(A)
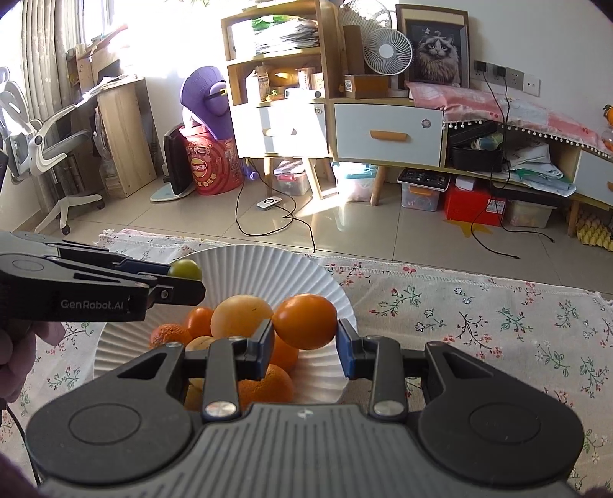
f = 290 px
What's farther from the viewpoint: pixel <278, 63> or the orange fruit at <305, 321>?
pixel <278, 63>
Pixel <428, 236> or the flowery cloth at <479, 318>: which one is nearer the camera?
the flowery cloth at <479, 318>
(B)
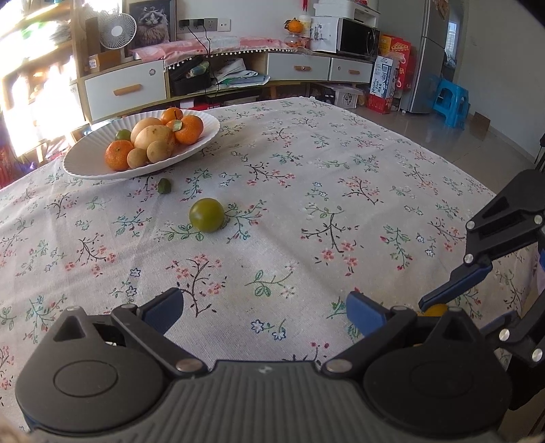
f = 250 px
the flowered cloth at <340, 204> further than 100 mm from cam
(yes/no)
yes
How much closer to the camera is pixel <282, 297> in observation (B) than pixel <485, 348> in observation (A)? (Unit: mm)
26 mm
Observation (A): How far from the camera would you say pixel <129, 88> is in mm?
~1281 mm
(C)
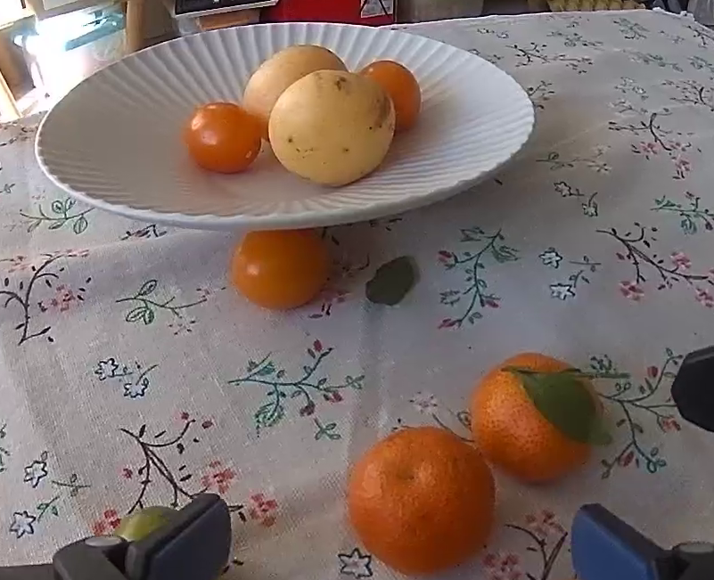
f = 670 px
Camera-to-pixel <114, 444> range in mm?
~196 mm
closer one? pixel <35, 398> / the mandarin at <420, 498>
the mandarin at <420, 498>
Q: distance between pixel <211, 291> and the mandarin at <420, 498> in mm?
~130 mm
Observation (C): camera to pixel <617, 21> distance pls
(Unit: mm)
~490 mm
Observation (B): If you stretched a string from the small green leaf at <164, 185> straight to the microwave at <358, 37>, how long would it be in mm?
~1763 mm
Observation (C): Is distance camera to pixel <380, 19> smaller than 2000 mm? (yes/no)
yes
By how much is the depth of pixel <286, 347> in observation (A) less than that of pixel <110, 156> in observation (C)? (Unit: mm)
83 mm
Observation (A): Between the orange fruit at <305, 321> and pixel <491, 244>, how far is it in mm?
~928 mm
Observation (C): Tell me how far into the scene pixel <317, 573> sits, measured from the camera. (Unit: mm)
~166 mm
